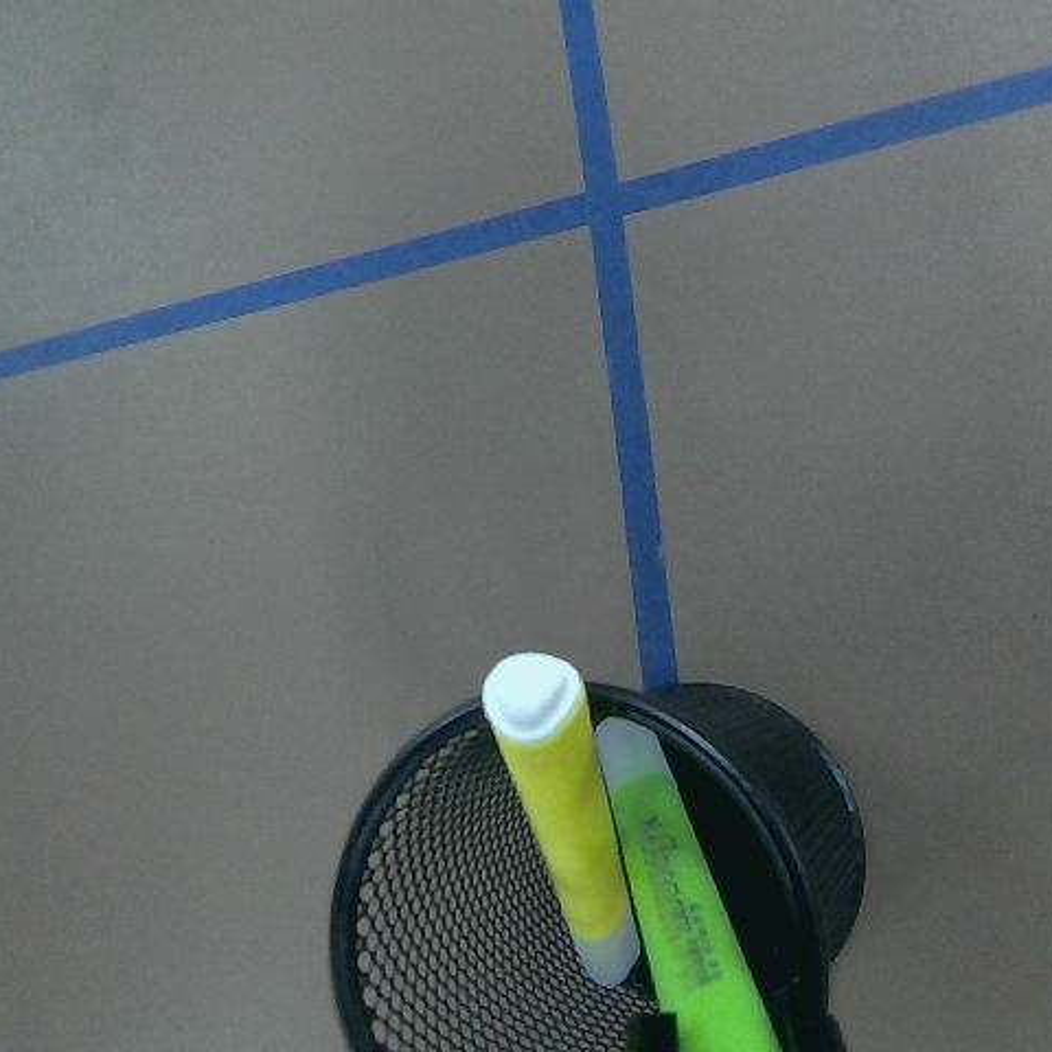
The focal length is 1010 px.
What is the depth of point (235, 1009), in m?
0.30
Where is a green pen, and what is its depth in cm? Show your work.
Pixel: (700, 969)
Edge pixels: (635, 908), (711, 878)
Size in pixels = √((711 - 635)² + (908 - 878)²) = 82 px
True size ≈ 1.4 cm
Depth = focal length · true size / size in pixels = 1010 · 1.4 / 82 = 17.2 cm
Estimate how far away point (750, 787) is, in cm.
17.6
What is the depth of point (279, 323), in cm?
31.9
